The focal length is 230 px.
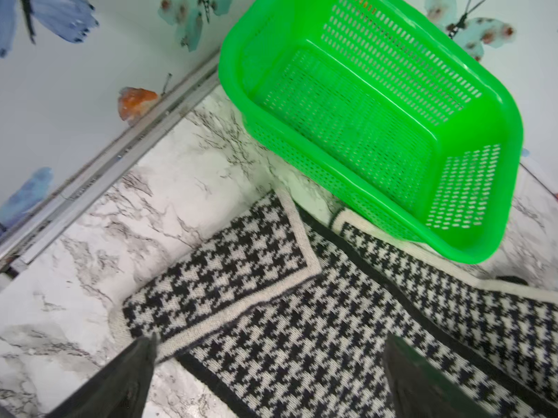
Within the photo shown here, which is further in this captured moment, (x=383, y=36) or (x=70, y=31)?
(x=383, y=36)

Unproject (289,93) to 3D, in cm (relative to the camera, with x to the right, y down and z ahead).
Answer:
(1.5, -16.2, 35.8)

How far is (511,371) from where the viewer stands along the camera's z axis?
1.065 feet

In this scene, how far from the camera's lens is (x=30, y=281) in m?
0.225

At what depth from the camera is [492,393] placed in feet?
0.995

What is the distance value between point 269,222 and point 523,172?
20.94 inches

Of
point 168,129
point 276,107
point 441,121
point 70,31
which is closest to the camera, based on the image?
point 70,31

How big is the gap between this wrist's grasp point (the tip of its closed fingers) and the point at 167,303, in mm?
188

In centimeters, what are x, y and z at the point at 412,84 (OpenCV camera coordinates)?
(20.3, -18.0, 37.9)

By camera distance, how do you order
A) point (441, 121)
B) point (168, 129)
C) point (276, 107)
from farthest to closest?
point (441, 121)
point (276, 107)
point (168, 129)

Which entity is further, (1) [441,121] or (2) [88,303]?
(1) [441,121]

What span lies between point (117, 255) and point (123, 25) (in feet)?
0.789

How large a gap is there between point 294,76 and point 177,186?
0.784 feet

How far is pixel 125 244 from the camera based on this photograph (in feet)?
0.845

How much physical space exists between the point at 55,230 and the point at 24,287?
5.9 cm

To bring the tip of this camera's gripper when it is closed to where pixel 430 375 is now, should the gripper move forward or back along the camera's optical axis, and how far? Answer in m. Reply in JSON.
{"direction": "back", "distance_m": 0.024}

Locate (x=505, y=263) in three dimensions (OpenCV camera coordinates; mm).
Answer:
(376, 85, 415)

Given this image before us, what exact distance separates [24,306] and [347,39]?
0.514 metres

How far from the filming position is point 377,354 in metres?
0.307

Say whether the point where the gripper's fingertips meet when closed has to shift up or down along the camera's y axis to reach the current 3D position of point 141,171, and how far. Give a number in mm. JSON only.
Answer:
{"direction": "up", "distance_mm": 95}

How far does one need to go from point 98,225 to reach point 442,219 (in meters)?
0.454

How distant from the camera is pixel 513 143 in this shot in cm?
34.3

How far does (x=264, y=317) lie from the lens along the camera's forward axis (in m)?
0.279

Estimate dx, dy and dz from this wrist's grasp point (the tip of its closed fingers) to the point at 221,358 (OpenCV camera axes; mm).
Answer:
(-59, 105, 163)

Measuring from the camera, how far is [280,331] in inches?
11.00

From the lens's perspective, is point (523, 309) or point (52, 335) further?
point (523, 309)

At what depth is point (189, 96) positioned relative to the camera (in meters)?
0.322
